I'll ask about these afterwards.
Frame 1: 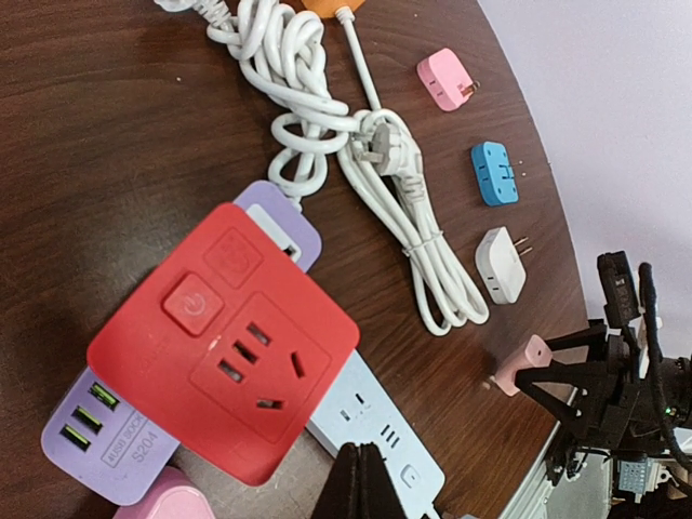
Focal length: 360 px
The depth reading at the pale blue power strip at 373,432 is 19.1 centimetres.
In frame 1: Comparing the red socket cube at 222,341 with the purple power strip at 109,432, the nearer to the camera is the red socket cube.
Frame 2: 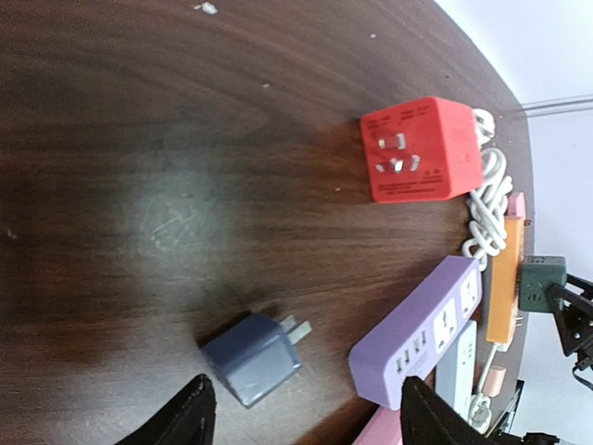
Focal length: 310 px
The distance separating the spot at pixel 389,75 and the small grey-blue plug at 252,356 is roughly 22.4 centimetres.
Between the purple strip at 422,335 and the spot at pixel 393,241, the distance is 7.1 centimetres.
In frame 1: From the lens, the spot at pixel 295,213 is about 17.5 centimetres away.
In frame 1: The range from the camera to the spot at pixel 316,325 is 10.5 centimetres.
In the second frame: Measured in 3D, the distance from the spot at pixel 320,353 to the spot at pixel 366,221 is 9.0 centimetres.
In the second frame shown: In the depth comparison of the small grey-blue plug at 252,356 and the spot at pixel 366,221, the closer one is the small grey-blue plug at 252,356.
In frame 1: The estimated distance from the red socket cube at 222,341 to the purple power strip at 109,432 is 8.0 centimetres.
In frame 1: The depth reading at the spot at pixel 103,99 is 14.4 centimetres.
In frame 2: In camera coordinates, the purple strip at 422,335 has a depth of 19.7 centimetres.
